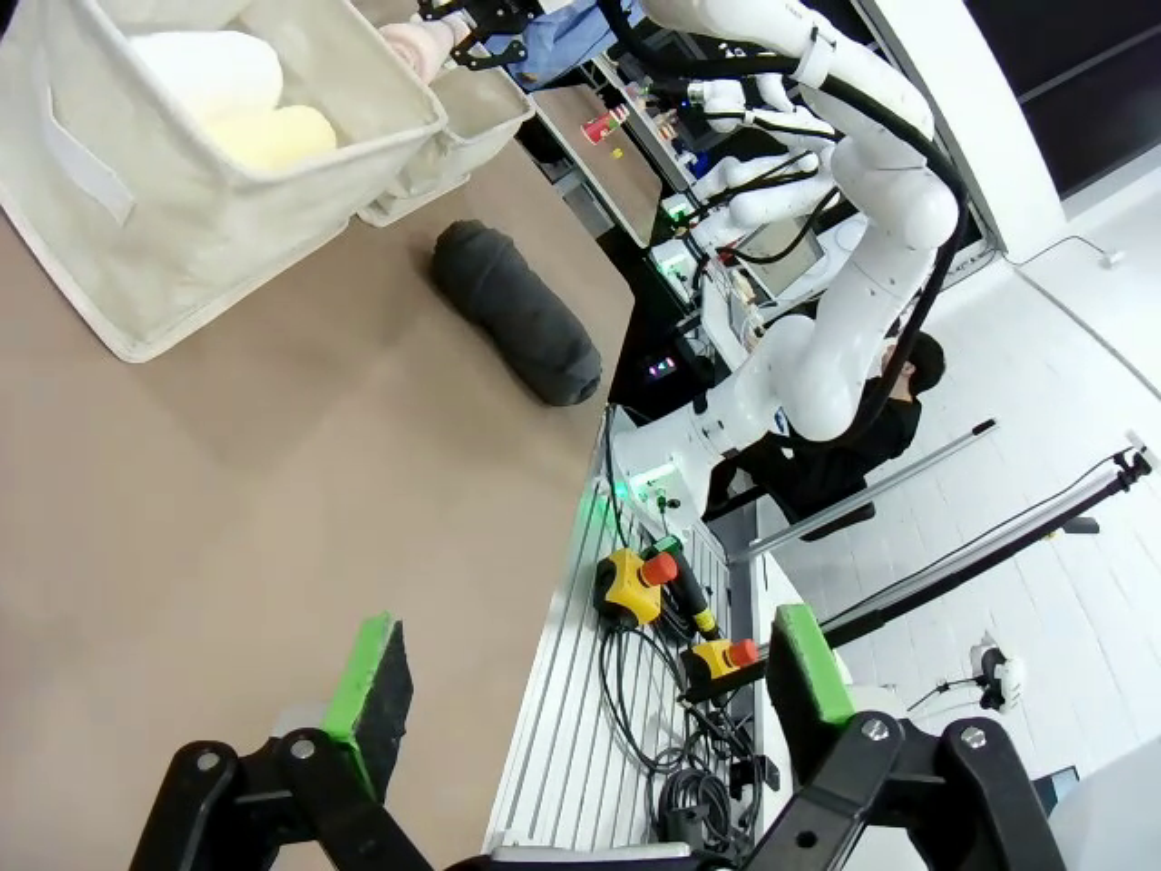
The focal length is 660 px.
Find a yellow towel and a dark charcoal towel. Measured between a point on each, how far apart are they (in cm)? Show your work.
Yellow towel: at (263, 140), depth ≈ 36.2 cm
Dark charcoal towel: at (485, 280), depth ≈ 58.5 cm
Gap across the image ≈ 12.8 cm
Depth gap = 58.5 − 36.2 = 22.3 cm
Total distance = √(gap across the image² + depth gap²) = √(12.8² + 22.3²) = 25.7 cm
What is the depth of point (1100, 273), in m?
2.794
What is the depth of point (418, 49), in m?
0.492
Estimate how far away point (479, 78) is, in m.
0.716
